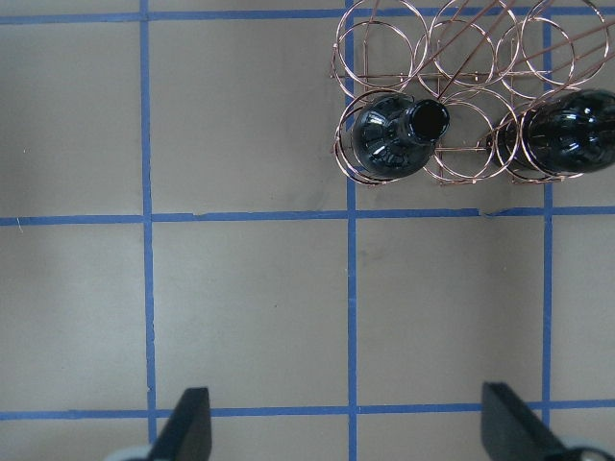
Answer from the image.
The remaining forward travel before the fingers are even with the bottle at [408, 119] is 5.3 in.
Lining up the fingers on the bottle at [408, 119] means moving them 2.0 in right and 4.5 in up.
